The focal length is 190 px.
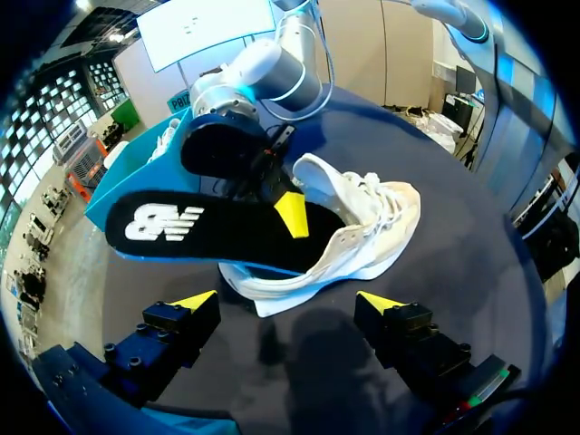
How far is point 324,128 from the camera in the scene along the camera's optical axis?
0.49 m

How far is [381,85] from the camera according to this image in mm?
1756

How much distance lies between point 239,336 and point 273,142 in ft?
0.79

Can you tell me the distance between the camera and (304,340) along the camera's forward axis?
0.662 ft

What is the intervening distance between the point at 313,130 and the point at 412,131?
301 mm

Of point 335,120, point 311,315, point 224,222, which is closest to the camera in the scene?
point 224,222

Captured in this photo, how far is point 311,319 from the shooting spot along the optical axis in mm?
217

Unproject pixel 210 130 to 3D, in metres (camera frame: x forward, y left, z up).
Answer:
(0.159, 0.074, 0.087)

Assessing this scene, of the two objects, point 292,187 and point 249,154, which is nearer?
point 292,187

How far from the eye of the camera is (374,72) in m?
1.60

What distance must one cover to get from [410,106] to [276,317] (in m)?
3.12

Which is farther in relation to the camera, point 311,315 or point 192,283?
point 192,283

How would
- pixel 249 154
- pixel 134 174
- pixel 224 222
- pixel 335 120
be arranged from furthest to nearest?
pixel 335 120 → pixel 134 174 → pixel 249 154 → pixel 224 222

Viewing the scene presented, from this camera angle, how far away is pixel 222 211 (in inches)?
5.08

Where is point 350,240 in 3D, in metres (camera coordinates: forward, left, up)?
(0.171, -0.057, -0.017)

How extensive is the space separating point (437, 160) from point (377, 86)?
224.2 centimetres

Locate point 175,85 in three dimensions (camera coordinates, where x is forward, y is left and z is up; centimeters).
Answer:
(153.7, 133.5, 161.3)

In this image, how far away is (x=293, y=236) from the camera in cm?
16.4

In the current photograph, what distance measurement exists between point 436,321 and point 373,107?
674mm

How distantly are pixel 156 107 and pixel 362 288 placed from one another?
2751mm

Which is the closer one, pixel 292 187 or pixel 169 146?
pixel 292 187

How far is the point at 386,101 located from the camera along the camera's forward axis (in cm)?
194.9

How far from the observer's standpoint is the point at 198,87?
0.25 m
